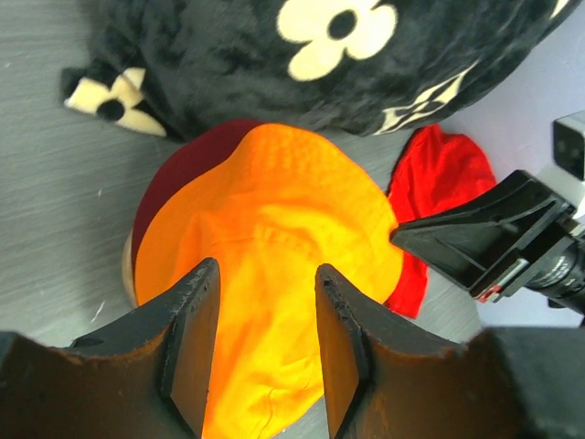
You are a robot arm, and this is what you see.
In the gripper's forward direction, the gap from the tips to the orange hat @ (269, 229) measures 61 millimeters.
